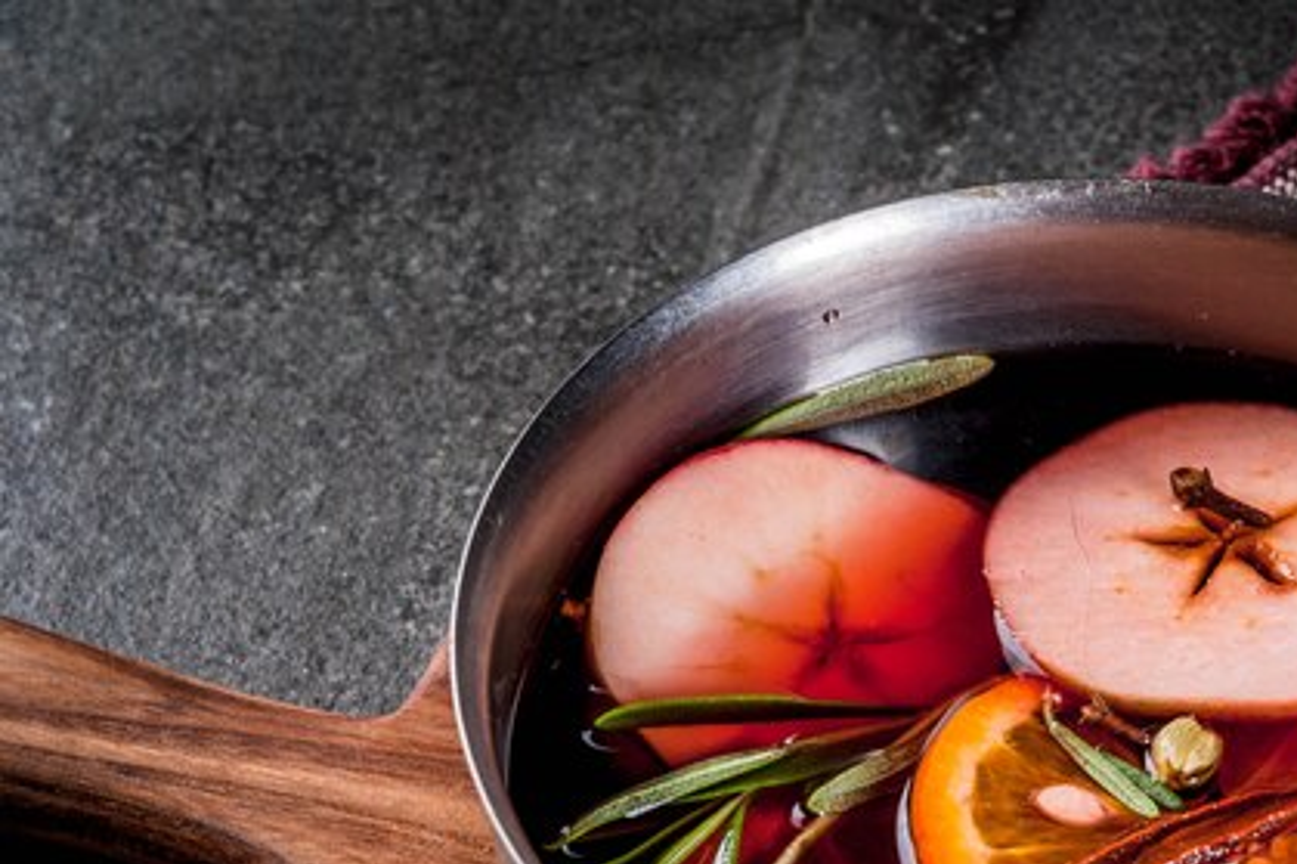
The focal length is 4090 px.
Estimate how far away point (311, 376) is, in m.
0.718
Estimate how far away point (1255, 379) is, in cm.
58.0
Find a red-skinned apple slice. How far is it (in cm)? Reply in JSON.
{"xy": [1221, 583], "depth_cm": 53.9}
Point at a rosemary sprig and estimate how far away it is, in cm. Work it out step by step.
Location: (738, 781)
Edge pixels: (552, 850), (951, 704)
Apparent size = √((951 - 552)² + (850 - 704)²) = 425 px
True size ≈ 5.4 cm
Distance = focal length · true size / apparent size = 4090 · 5.4 / 425 = 52.0 cm
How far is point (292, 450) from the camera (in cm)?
70.0
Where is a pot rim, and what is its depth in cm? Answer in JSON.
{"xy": [1081, 209], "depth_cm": 56.7}
